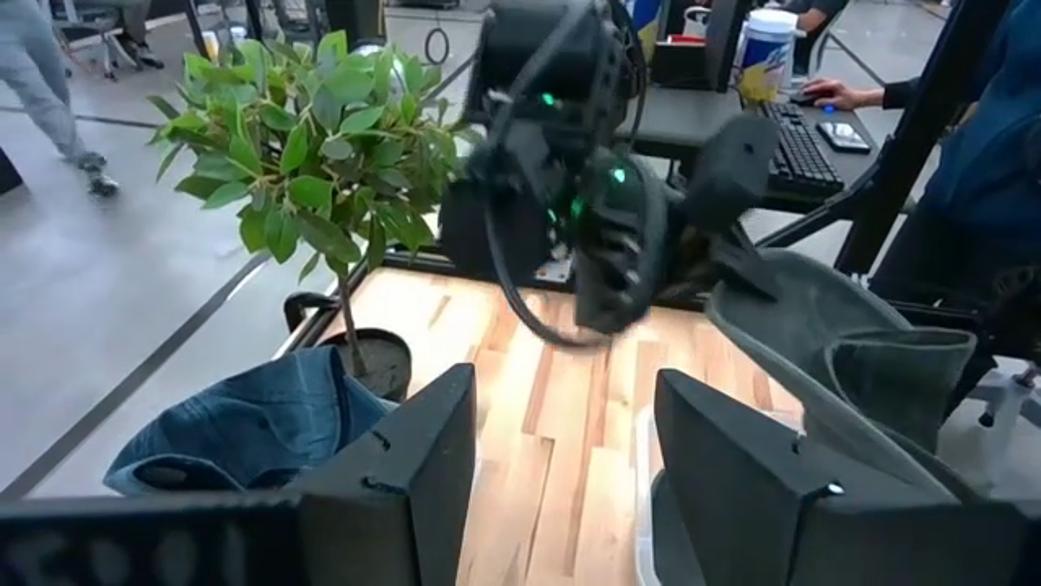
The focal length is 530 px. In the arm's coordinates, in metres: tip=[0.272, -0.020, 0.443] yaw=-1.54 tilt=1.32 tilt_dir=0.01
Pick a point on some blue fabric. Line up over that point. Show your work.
Blue fabric: at (262, 428)
Going straight down, the gripper lands: below the image
Error right in the image ≈ -0.226 m
Error up in the image ≈ 0.241 m
Image right, in the arm's axes = (cos(yaw), sin(yaw)) = (cos(-1.54), sin(-1.54)) = (0.031, -1.000)
Image up, in the arm's axes = (-sin(yaw), cos(yaw)) = (1.000, 0.031)
Move = error right × image right + error up × image up = -0.226 × (0.031, -1.000) + 0.241 × (1.000, 0.031) = (0.234, 0.233) m
Goal = tip + move = (0.272, -0.020) + (0.234, 0.233) = (0.506, 0.213) m
Distance to move = √(0.234² + 0.233²) = 0.330 m
Lined up to begin with (within 0.02 m)? 0.330 ≥ 0.02, so no
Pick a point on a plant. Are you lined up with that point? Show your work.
Plant: at (304, 124)
Going straight down, the gripper lands: below the image
Error right in the image ≈ -0.163 m
Error up in the image ≈ 0.291 m
Image right, in the arm's axes = (cos(yaw), sin(yaw)) = (cos(-1.54), sin(-1.54)) = (0.031, -1.000)
Image up, in the arm's axes = (-sin(yaw), cos(yaw)) = (1.000, 0.031)
Move = error right × image right + error up × image up = -0.163 × (0.031, -1.000) + 0.291 × (1.000, 0.031) = (0.286, 0.172) m
Goal = tip + move = (0.272, -0.020) + (0.286, 0.172) = (0.558, 0.152) m
Distance to move = √(0.286² + 0.172²) = 0.334 m
Lined up (within 0.02 m)? 0.334 ≥ 0.02, so no
